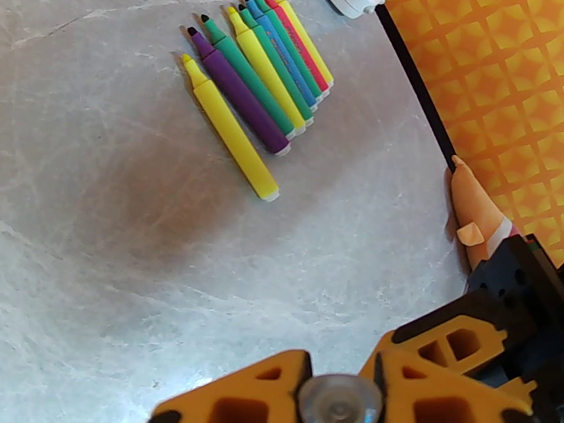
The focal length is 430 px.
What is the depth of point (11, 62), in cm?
18.2
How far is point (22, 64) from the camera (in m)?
0.188
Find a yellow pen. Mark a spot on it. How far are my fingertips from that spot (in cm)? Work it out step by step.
Where the fingertips would meet: pixel (308, 346), depth ≈ 9.2 cm
Yellow pen: pixel (206, 91), depth ≈ 28.9 cm
Ahead = object depth - fingertip depth = 28.9 - 9.2 = 19.7 cm
Right of the fingertips ≈ -8.1 cm
Down from the fingertips ≈ -8.5 cm
Distance = sqrt(ahead^2 + right^2 + down^2) = sqrt(19.7^2 + (-8.1)^2 + (-8.5)^2) = 22.9 cm
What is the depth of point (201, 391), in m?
0.067
